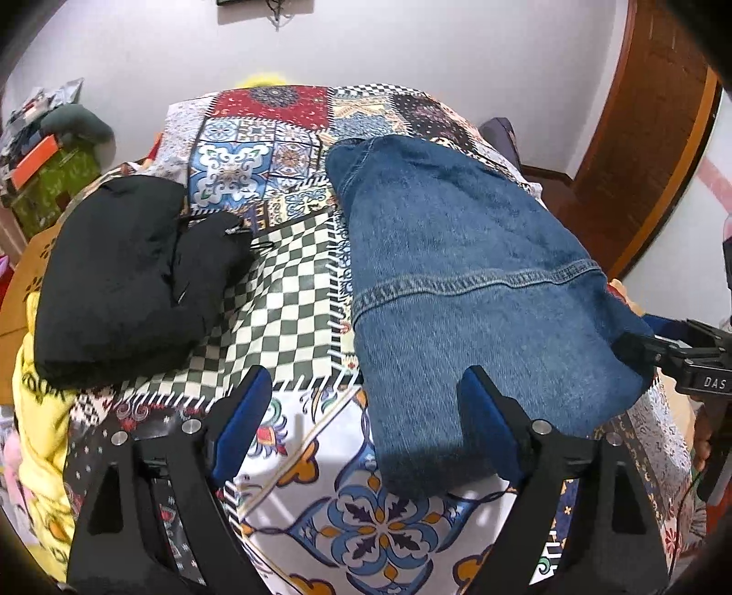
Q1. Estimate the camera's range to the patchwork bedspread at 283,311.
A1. 22.9 centimeters

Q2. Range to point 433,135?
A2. 43.4 centimeters

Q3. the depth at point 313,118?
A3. 48.1 centimeters

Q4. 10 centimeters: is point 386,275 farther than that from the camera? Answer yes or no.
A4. Yes

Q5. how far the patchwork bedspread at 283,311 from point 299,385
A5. 7.1 centimeters

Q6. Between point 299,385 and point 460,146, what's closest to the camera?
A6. Point 299,385

